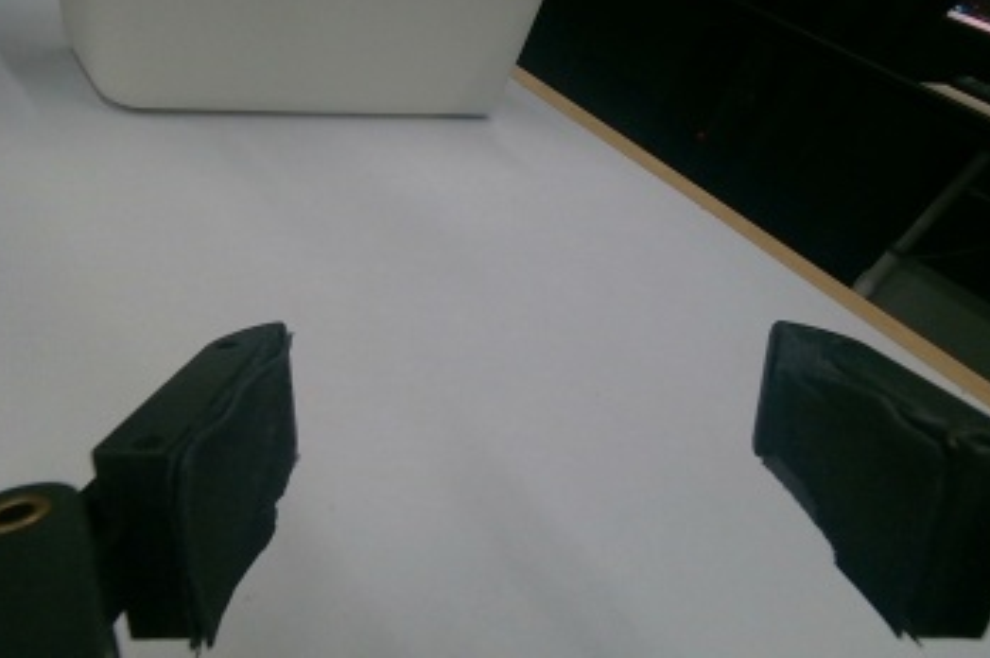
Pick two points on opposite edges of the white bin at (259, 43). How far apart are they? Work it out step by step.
Physical span ~ 26.1 cm
Edge pixels: (75, 45), (520, 45)
Span in the image = 520 - 75 = 445 px
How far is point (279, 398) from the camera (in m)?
0.087
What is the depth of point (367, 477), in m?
0.190
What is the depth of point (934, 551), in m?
0.067
